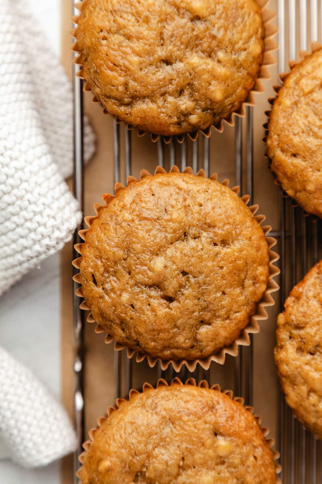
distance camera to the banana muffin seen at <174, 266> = 225 millimetres
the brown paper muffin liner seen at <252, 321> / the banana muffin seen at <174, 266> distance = 36 millimetres
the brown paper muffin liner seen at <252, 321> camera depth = 234 millimetres
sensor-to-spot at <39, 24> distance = 256 millimetres
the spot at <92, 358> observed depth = 261 millimetres
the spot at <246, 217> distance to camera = 228 millimetres
